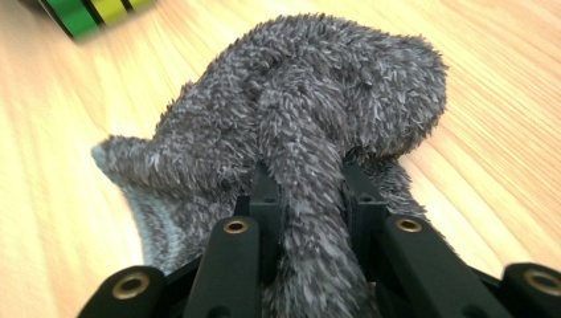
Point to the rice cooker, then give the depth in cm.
no rice cooker in view
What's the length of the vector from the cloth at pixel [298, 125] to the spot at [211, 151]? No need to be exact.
3 cm
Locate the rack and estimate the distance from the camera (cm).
not visible
